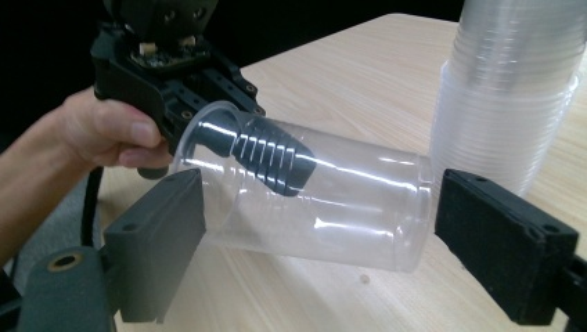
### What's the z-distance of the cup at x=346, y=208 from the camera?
~12.5 centimeters.

